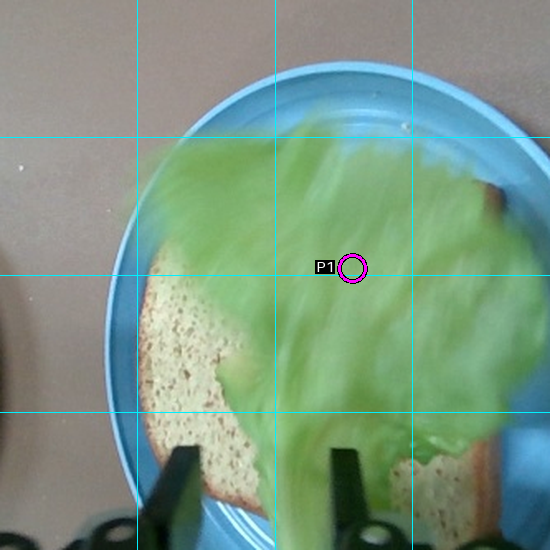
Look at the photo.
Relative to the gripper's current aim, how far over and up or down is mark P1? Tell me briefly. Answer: You'd go 0.024 meters to the right and 0.053 meters up.
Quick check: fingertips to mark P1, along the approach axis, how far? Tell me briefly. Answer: Estimated 0.028 meters.
